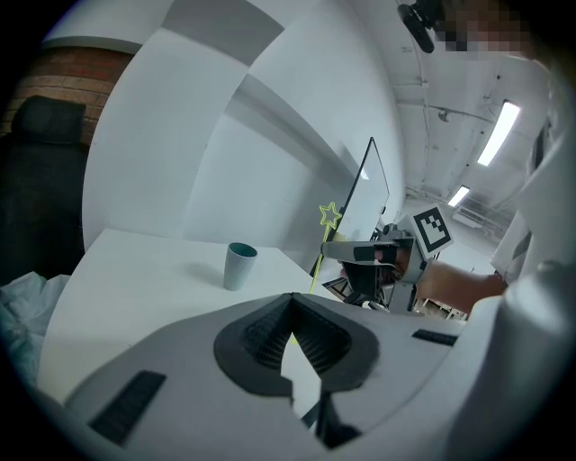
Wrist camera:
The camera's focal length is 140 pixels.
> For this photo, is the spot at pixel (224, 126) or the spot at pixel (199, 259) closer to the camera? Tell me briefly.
The spot at pixel (199, 259) is nearer the lens.
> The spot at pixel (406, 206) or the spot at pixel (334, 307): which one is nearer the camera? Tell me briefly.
Closer: the spot at pixel (334, 307)
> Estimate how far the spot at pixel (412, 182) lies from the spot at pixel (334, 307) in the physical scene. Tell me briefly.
Roughly 4650mm.
